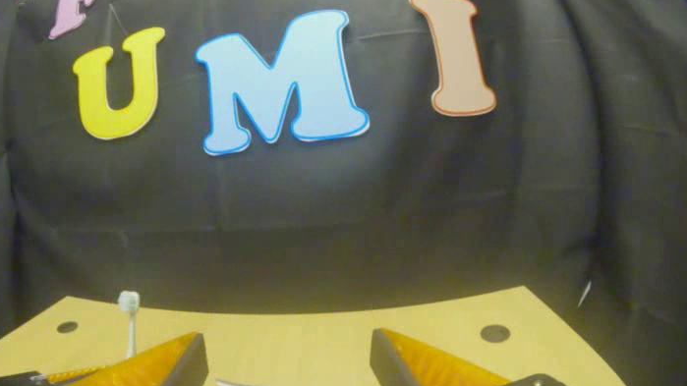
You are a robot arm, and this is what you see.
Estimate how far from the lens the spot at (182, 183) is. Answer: It's 60.6 cm away.
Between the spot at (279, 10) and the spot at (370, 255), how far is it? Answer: Best guess: 61.8 cm.
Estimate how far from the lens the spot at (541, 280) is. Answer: Approximately 59.6 cm.
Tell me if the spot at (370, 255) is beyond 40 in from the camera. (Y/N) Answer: N
